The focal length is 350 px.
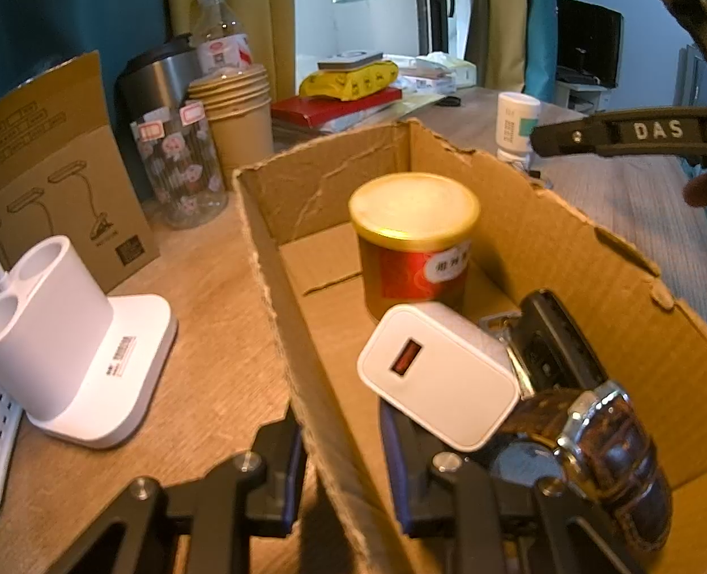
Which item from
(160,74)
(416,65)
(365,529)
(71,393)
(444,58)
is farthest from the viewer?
(444,58)

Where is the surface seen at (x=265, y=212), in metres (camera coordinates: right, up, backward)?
(-0.057, 0.049, -0.217)

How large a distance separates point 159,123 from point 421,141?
0.191 metres

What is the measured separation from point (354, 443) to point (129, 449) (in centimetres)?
11.3

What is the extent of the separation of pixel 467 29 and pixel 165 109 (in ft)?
3.789

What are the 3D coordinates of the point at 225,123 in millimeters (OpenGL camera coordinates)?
(-110, 144, -265)

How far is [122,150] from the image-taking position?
0.278 m

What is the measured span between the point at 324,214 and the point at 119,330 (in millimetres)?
155

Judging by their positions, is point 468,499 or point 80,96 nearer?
point 468,499

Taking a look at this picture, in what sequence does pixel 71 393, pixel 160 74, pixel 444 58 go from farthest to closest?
pixel 444 58 → pixel 160 74 → pixel 71 393

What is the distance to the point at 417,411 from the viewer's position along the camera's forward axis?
0.319 ft

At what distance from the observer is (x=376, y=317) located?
17.3cm

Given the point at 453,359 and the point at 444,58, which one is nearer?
the point at 453,359

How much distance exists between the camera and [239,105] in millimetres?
258

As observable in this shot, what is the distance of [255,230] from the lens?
0.508ft

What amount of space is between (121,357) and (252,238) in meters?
0.108

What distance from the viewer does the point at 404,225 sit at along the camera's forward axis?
131 mm

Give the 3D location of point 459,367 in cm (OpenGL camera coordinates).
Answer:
(3.0, -2.2, -9.2)

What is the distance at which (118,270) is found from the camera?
22.5cm

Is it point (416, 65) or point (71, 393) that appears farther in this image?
point (416, 65)

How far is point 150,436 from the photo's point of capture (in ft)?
0.451

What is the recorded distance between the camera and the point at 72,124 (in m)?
0.149

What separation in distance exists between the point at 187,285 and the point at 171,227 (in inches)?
3.71
